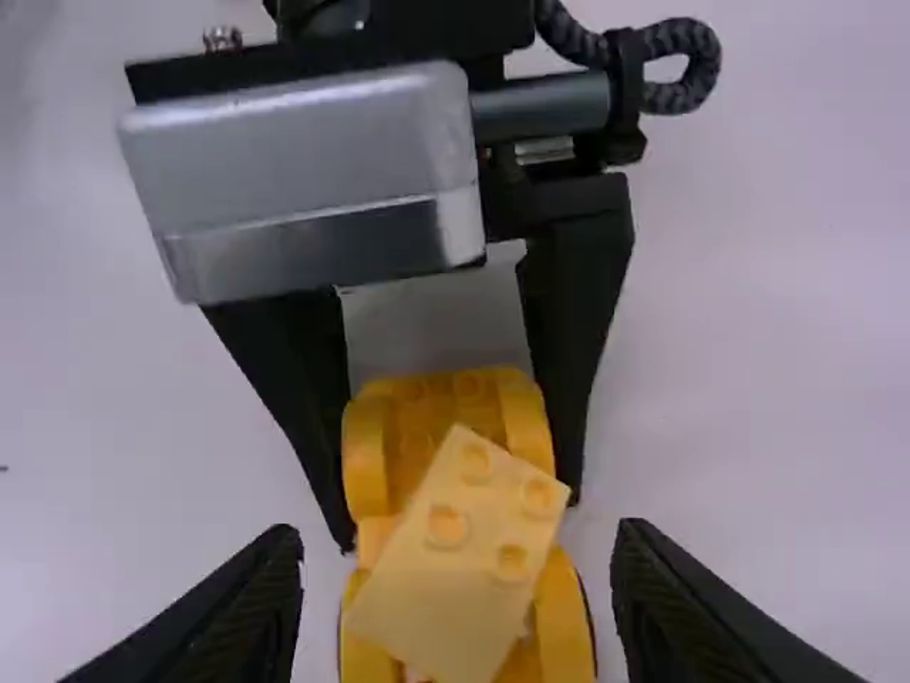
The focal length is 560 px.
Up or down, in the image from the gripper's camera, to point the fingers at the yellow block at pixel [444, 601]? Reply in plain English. Move down in the image.
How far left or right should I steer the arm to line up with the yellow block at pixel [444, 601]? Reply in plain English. 3 millimetres left to line up with the yellow block at pixel [444, 601].
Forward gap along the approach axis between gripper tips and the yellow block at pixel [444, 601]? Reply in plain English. 11 millimetres in the pointing direction.
